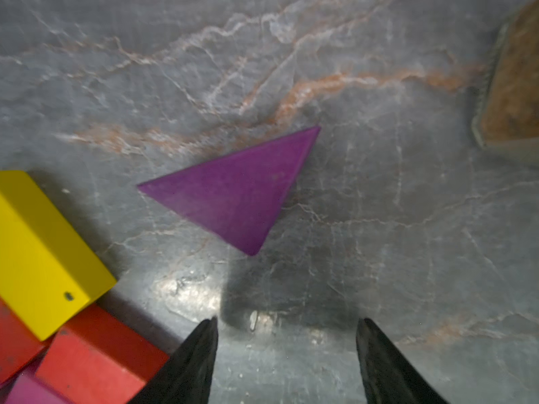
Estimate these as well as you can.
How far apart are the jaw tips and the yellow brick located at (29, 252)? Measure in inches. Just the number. 4.2
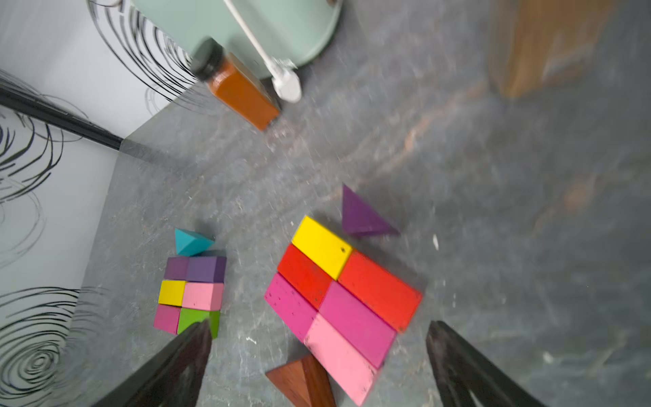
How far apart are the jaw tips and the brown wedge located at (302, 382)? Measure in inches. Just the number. 4.4
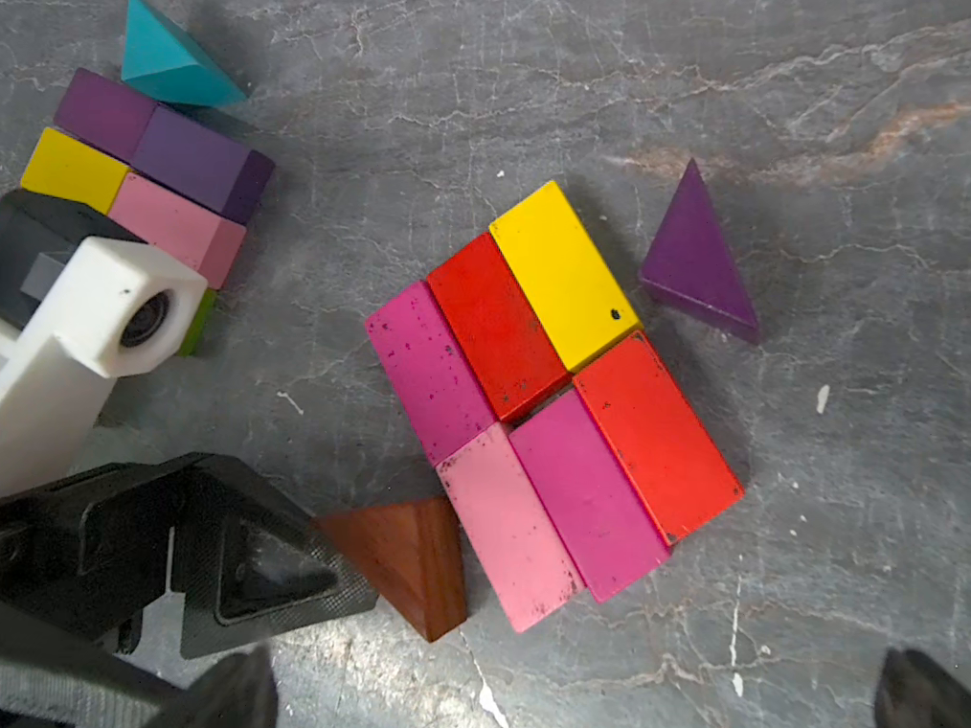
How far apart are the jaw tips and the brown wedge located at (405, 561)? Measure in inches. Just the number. 5.2
